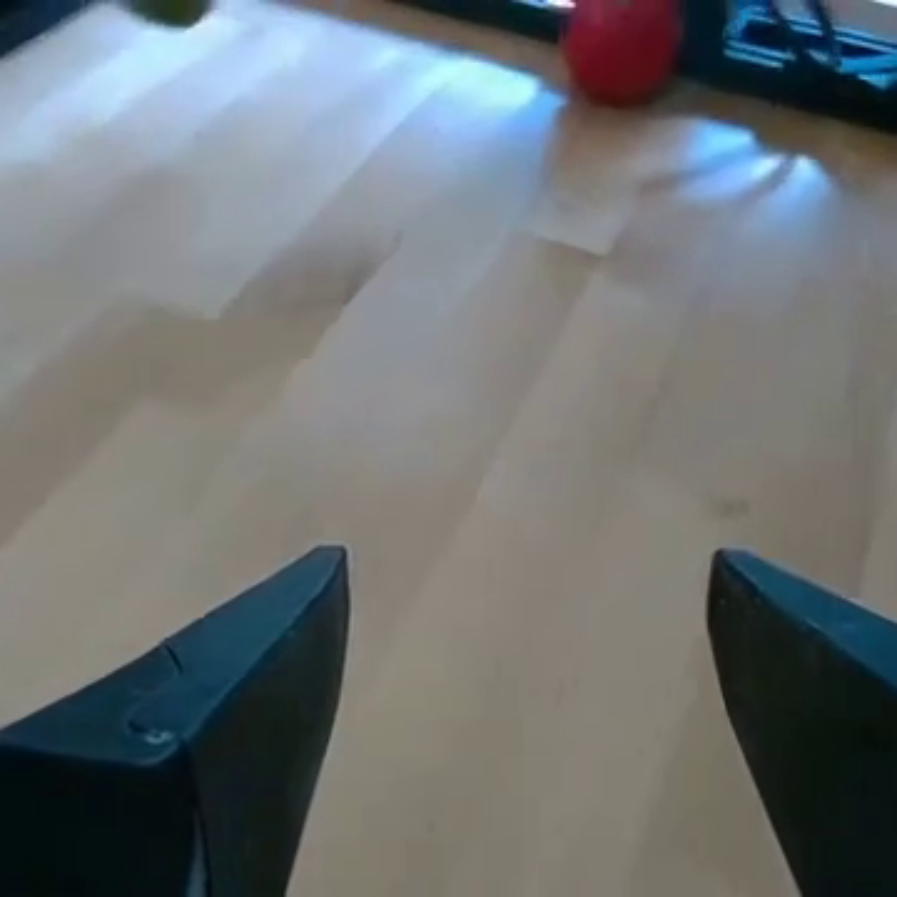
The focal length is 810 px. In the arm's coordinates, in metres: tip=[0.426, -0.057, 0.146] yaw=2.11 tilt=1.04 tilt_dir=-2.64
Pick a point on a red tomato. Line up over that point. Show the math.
Red tomato: at (611, 51)
Spot straight below the gripper: (456, 870)
Offset right in the picture ~ 0.087 m
Offset up in the picture ~ 0.409 m
Picture right, in the arm's axes = (cos(yaw), sin(yaw)) = (cos(2.11), sin(2.11)) = (-0.513, 0.858)
Picture up, in the arm's axes = (-sin(yaw), cos(yaw)) = (-0.858, -0.513)
Move = offset right * picture right + offset up * picture up = 0.087 * (-0.513, 0.858) + 0.409 * (-0.858, -0.513) = (-0.396, -0.135) m
Target = tip + move = (0.426, -0.057) + (-0.396, -0.135) = (0.030, -0.192) m
Distance to move = sqrt((-0.396)**2 + (-0.135)**2) = 0.418 m
Lined up before the move (within 0.02 m)? 0.418 >= 0.02, so no
